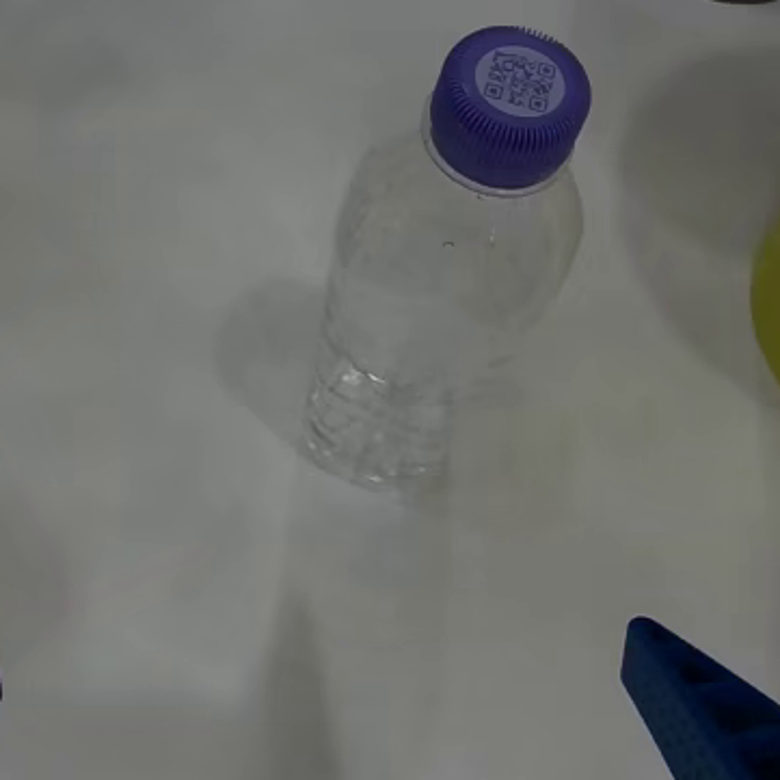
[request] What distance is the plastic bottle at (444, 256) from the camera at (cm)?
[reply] About 19.5 cm
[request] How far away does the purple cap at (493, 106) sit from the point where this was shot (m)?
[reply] About 0.162 m
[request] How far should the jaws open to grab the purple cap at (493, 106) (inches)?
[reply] About 1.2 in
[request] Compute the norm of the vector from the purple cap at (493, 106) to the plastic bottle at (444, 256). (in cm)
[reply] About 4.0 cm
